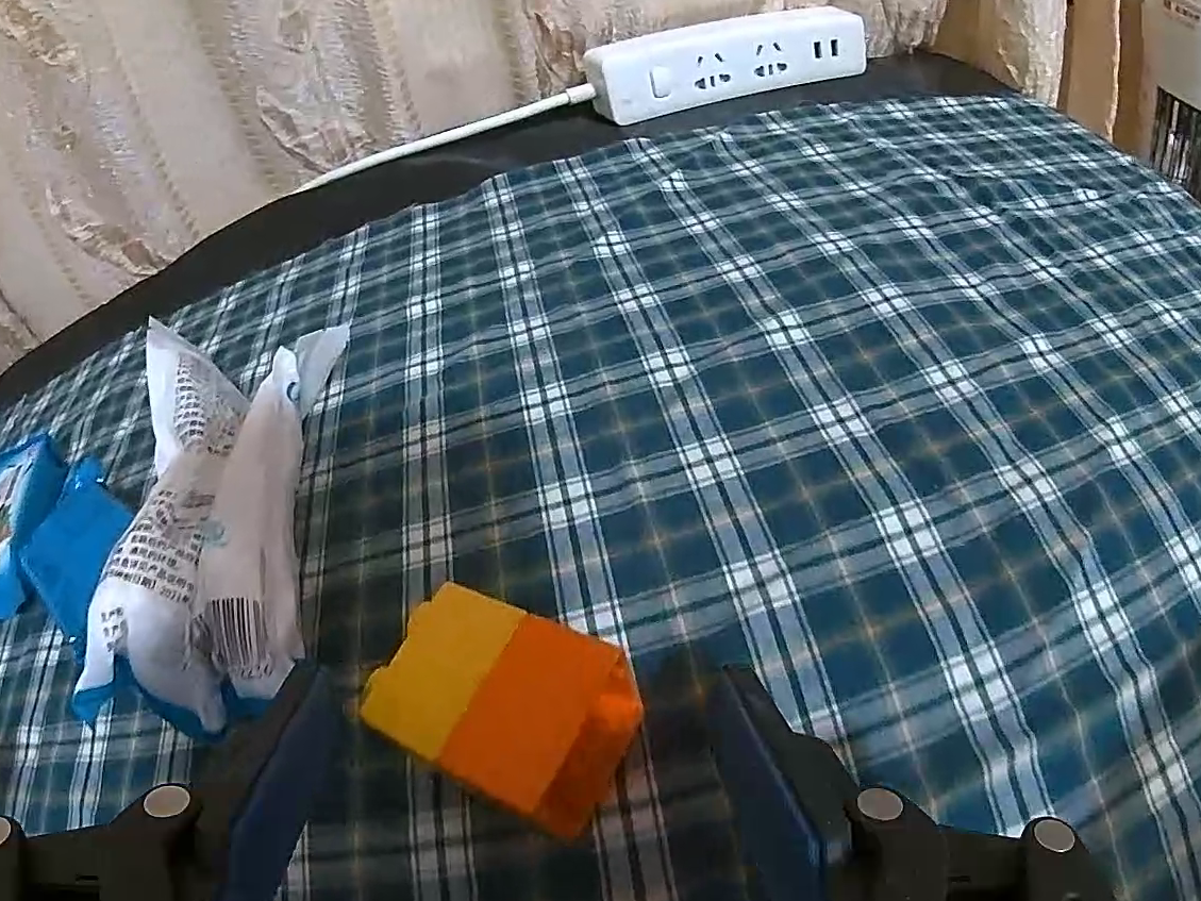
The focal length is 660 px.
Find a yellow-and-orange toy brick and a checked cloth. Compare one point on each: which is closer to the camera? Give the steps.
Yellow-and-orange toy brick: at (509, 700), depth ≈ 10.4 cm
Checked cloth: at (917, 413), depth ≈ 15.1 cm
Comparison: 10.4 < 15.1
Closer: yellow-and-orange toy brick
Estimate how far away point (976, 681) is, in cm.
10.6
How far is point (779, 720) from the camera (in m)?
0.09
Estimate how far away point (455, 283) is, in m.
0.25
